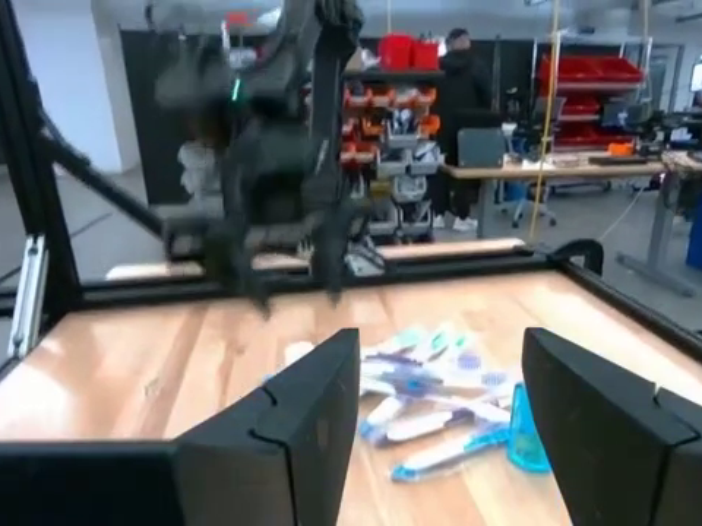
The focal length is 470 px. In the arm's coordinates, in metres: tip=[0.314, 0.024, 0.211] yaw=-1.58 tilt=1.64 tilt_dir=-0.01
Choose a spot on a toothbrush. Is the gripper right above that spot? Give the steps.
Toothbrush: pixel (462, 447)
Where the gripper would land: below the picture
Offset right in the picture ≈ 0.032 m
Offset up in the picture ≈ 0.218 m
Picture right, in the arm's axes = (cos(yaw), sin(yaw)) = (cos(-1.58), sin(-1.58)) = (-0.009, -1.000)
Picture up, in the arm's axes = (-sin(yaw), cos(yaw)) = (1.000, -0.009)
Move = offset right * picture right + offset up * picture up = 0.032 * (-0.009, -1.000) + 0.218 * (1.000, -0.009) = (0.218, -0.034) m
Goal = tip + move = (0.314, 0.024) + (0.218, -0.034) = (0.532, -0.010) m
Length of the move = sqrt(0.218^2 + (-0.034)^2) = 0.221 m
Lined up (within 0.02 m)? 0.221 >= 0.02, so no
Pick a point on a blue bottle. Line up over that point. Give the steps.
Blue bottle: pixel (525, 446)
Where the gripper would land: below the picture
Offset right in the picture ≈ 0.078 m
Offset up in the picture ≈ 0.204 m
Picture right, in the arm's axes = (cos(yaw), sin(yaw)) = (cos(-1.58), sin(-1.58)) = (-0.009, -1.000)
Picture up, in the arm's axes = (-sin(yaw), cos(yaw)) = (1.000, -0.009)
Move = offset right * picture right + offset up * picture up = 0.078 * (-0.009, -1.000) + 0.204 * (1.000, -0.009) = (0.203, -0.080) m
Goal = tip + move = (0.314, 0.024) + (0.203, -0.080) = (0.517, -0.056) m
Length of the move = sqrt(0.203^2 + (-0.080)^2) = 0.218 m
Lined up to begin with (within 0.02 m)? 0.218 >= 0.02, so no
